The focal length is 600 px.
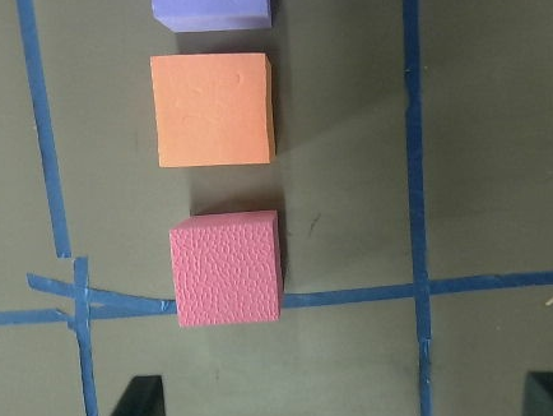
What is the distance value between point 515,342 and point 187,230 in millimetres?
238

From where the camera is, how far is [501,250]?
1.289ft

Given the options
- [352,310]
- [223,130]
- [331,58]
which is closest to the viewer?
[223,130]

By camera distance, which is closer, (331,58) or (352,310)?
(331,58)

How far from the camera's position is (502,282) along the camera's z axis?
0.396 metres

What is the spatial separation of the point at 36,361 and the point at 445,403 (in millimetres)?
289

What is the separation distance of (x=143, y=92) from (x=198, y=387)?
0.668 feet

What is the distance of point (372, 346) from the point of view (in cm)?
40.7

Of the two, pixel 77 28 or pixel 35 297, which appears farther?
pixel 35 297

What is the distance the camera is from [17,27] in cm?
38.3

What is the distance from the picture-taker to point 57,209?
40.1 cm

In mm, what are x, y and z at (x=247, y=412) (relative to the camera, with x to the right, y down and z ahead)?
(-20, 145, 418)

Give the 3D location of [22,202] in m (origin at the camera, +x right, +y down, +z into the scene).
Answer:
(-0.168, -0.004, 0.401)

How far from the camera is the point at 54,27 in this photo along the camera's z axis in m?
0.382

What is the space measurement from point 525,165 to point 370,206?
0.342ft

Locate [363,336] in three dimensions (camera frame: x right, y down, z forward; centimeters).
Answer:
(6.0, 8.8, 40.6)

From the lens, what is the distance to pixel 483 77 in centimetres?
37.7

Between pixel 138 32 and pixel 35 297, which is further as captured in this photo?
pixel 35 297

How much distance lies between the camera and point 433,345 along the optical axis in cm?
40.5

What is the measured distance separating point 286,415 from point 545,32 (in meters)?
0.307

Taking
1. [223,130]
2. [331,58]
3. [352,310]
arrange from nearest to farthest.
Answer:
[223,130] < [331,58] < [352,310]

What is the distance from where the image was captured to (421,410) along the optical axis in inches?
16.24

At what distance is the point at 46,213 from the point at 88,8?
0.134 metres
